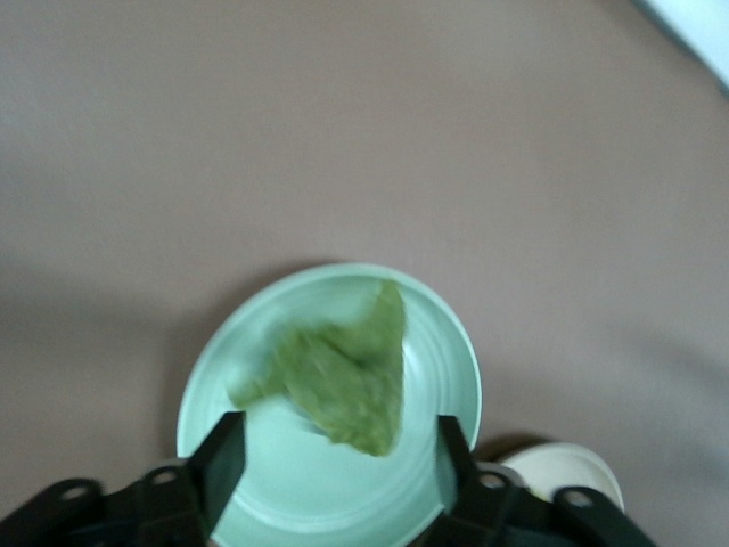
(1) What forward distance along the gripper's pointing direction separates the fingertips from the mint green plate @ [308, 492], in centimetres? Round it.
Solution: Approximately 11 cm.
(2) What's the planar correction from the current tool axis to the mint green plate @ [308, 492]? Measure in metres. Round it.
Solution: 0.03 m to the left / 0.09 m down.
